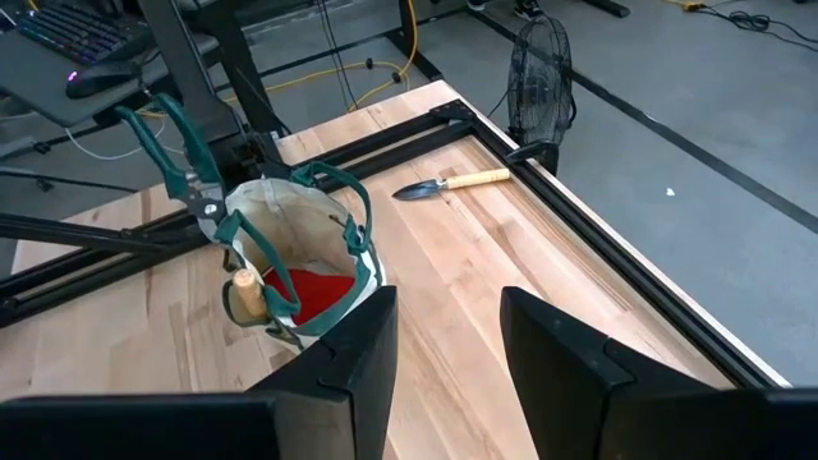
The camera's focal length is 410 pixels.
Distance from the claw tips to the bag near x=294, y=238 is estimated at 416 millimetres.
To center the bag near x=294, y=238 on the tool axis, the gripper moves 158 millimetres to the left and 128 millimetres down.
